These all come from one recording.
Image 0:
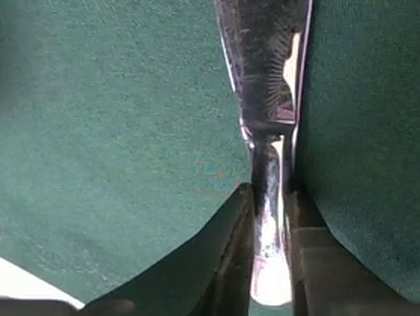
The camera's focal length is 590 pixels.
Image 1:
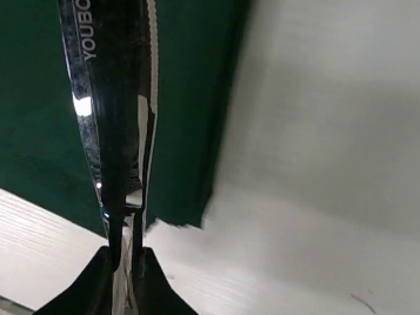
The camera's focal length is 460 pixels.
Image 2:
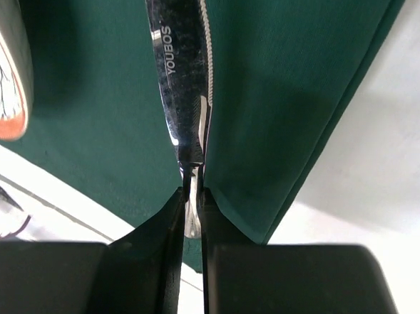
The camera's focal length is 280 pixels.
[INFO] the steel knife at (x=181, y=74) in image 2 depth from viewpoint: 8 cm
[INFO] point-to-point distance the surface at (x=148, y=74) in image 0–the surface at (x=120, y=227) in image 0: 9 cm
